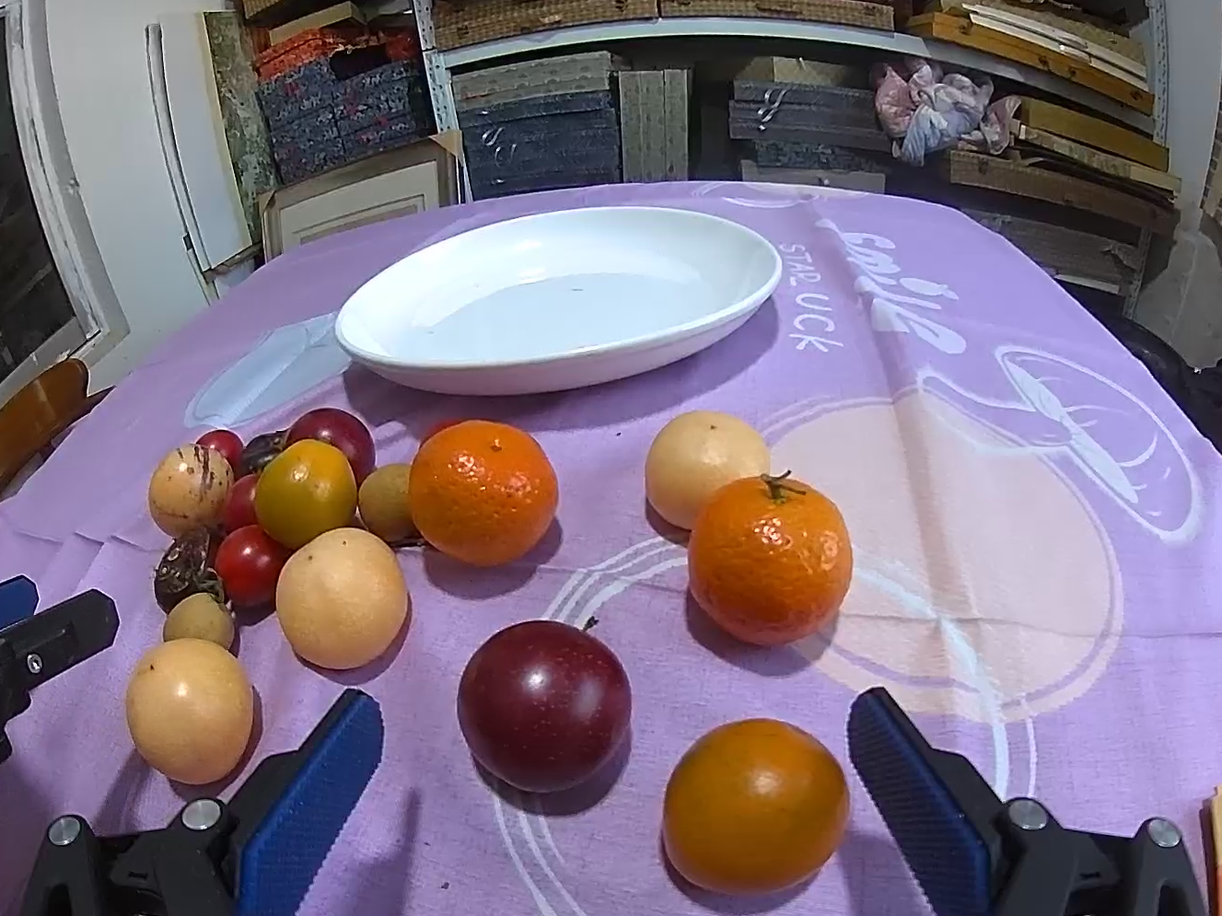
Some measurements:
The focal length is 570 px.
(1) To push the dark plum away from the orange-brown fruit at (x=755, y=805), which side of the dark plum does my hand go on, right or left, from the camera's view?
Options: left | right
Solution: right
(2) If a person described the orange-brown fruit at (x=755, y=805) as being to the left of the dark plum here, did they get it right?
Options: yes | no
Solution: no
